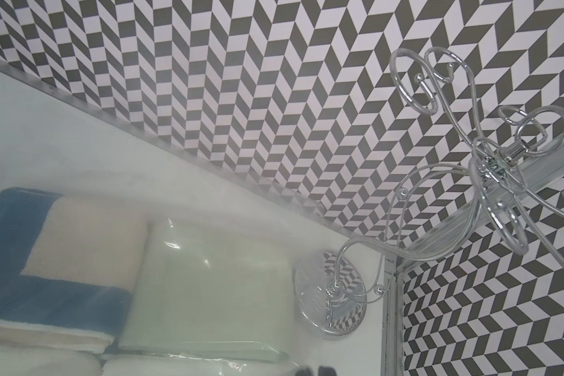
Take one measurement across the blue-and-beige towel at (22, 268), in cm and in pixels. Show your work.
Physical size ≈ 18.8 cm
Opposite edges: (19, 343), (26, 188)
Size in the image = √((26 - 19)² + (343 - 188)²) = 155 px
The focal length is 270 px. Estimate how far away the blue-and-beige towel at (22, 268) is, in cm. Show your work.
Distance = focal length · physical size / size in the image = 270 · 18.8 / 155 = 32.7 cm
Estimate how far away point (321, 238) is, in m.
0.56
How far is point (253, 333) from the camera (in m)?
0.39
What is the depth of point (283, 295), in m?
0.44
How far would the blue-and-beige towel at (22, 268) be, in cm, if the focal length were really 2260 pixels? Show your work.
Distance = focal length · physical size / size in the image = 2260 · 18.8 / 155 = 274.1 cm
